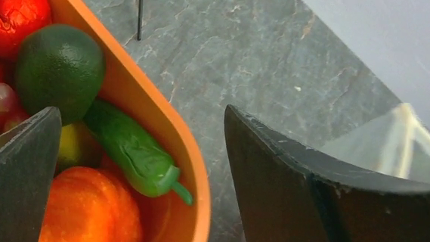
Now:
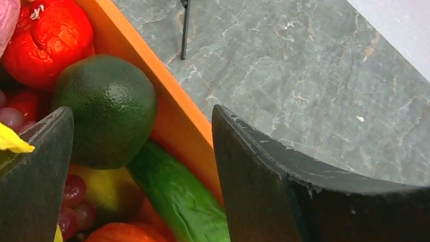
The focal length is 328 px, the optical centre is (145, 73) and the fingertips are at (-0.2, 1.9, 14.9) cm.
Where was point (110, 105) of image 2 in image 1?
[64, 61]
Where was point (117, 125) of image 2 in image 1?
[70, 77]
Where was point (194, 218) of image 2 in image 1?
[137, 154]
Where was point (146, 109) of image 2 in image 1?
[95, 65]
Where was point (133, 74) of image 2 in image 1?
[82, 37]
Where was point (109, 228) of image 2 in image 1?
[69, 170]
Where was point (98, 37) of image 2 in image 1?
[55, 12]
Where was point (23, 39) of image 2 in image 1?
out of view
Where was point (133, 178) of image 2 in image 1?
[88, 130]
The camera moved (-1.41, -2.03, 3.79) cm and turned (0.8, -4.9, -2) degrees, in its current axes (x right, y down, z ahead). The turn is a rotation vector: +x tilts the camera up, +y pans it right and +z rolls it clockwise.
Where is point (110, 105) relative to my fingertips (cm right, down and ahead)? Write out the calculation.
In image 1: (64, 61)
Lens distortion: small
Without the rotation = (64, 61) rotated by (-0.8, 4.9, 2) degrees = (94, 63)
Shift in y = 63 - 105 = -42 px
Pixels from centre = 63 - 73 = -10 px
Depth = (focal length · move down - pixels from centre · move ahead) / shift = (328 · (-2.03) - (-10) · 3.79) / (-42) = (-665.84 - (-37.9)) / (-42) = -627.94 / (-42) = 15.0 cm
Right of the camera = (x - centre x) · depth / focal length = (110 - 145) · 15.0 / 328 = -1.6 cm
Down from the camera = (y - centre y) · depth / focal length = (105 - 73) · 15.0 / 328 = 1.5 cm
From the fingertips = (right, down, depth) - fingertips = (-1.6, 1.5, 15.0) - (-0.2, 1.9, 14.9) = (-1.4, -0.4, 0.1) cm
Would closing now pinch that exact spot? yes
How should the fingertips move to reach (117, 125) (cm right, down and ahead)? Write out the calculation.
In image 1: (70, 77)
Lens distortion: small
Without the rotation = (70, 77) rotated by (-0.8, 4.9, 2) degrees = (99, 79)
Shift in y = 79 - 125 = -46 px
Pixels from centre = 79 - 73 = 6 px
Depth = (focal length · move down - pixels from centre · move ahead) / shift = (328 · (-2.03) - 6 · 3.79) / (-46) = (-665.84 - 22.74) / (-46) = -688.58 / (-46) = 15.0 cm
Right of the camera = (x - centre x) · depth / focal length = (117 - 145) · 15.0 / 328 = -1.3 cm
Down from the camera = (y - centre y) · depth / focal length = (125 - 73) · 15.0 / 328 = 2.4 cm
From the fingertips = (right, down, depth) - fingertips = (-1.3, 2.4, 15.0) - (-0.2, 1.9, 14.9) = (-1.1, 0.5, 0.1) cm
Would closing now pinch that exact spot? yes
